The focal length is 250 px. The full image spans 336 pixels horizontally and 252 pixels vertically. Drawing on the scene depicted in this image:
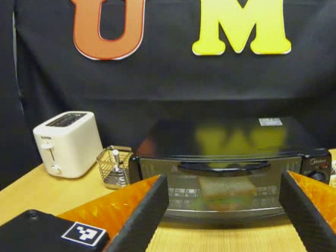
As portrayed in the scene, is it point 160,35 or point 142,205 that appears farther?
point 160,35

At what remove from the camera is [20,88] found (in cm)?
82.6

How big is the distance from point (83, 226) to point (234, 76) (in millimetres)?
736

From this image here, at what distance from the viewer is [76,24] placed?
0.764 metres

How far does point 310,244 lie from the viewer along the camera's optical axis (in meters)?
0.087

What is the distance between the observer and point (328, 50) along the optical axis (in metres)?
0.643

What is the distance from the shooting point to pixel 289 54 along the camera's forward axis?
68.5cm

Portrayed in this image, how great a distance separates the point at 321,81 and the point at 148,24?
62.9cm

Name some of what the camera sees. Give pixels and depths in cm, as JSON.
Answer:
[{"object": "oven", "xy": [230, 165], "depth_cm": 34.8}]

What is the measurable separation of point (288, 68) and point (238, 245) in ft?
2.061

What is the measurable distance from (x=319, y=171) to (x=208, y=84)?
20.20 inches

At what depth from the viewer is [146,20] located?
73.1cm

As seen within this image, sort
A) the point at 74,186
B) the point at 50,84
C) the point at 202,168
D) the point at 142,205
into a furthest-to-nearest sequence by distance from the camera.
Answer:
the point at 50,84 > the point at 74,186 > the point at 202,168 > the point at 142,205

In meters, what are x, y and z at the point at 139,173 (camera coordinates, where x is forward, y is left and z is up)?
(0.390, 0.049, -0.090)

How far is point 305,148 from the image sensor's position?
0.350 m

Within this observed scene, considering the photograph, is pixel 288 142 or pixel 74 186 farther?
pixel 74 186

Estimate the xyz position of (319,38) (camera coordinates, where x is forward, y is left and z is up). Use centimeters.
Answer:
(64.0, -50.2, 31.9)

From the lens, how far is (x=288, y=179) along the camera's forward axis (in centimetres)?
13.2
